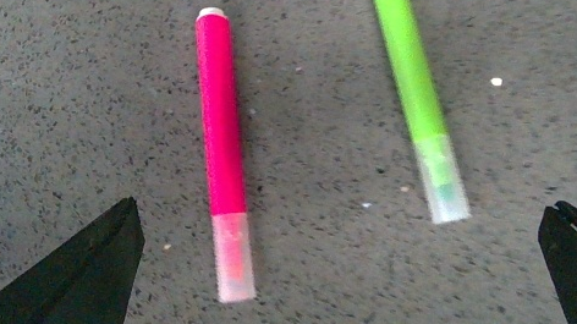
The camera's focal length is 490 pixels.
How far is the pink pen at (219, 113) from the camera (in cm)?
21.3
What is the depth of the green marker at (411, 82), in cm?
20.4
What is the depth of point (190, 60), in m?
0.23
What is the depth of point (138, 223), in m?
0.10
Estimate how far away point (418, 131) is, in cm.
20.4
